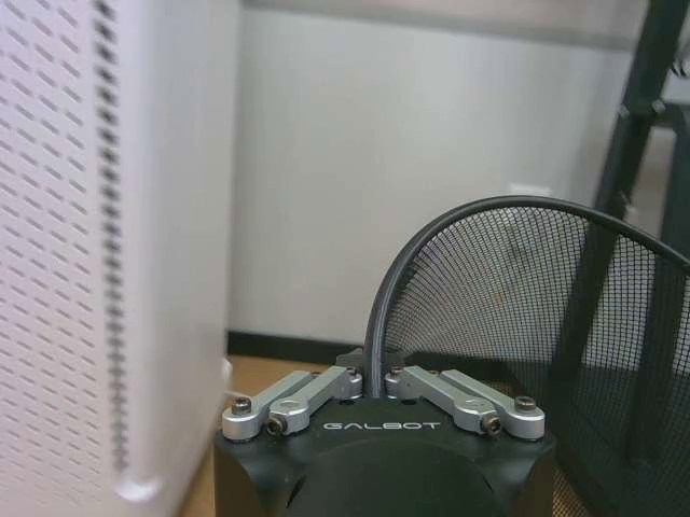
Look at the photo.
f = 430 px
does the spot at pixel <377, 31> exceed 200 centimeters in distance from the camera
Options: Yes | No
No

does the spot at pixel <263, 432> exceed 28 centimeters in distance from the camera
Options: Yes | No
No

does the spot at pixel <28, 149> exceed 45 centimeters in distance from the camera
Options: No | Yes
No

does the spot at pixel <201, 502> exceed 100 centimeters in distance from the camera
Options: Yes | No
No

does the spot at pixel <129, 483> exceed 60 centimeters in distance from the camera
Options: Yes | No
No

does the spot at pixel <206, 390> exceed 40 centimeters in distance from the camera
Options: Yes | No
Yes

